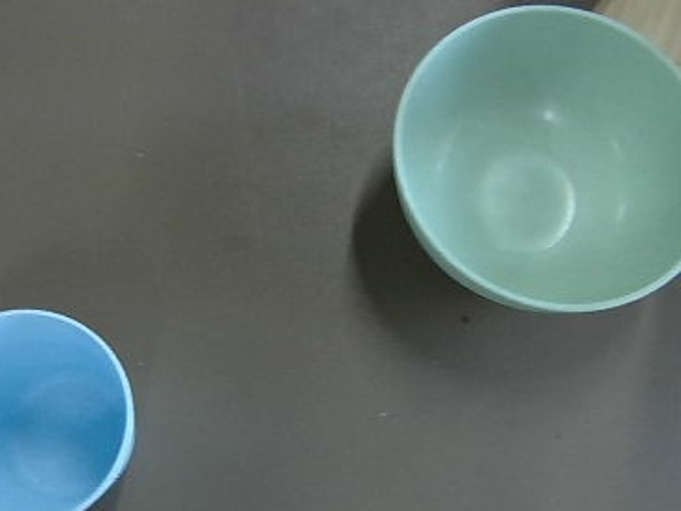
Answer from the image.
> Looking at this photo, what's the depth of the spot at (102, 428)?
36.3 cm
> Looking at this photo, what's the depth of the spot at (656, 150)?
38.7 cm
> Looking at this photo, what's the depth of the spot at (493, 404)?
38.6 cm
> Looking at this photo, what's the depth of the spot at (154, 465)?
36.3 cm
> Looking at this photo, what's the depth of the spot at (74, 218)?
39.1 cm
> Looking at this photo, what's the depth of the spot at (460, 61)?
38.1 cm
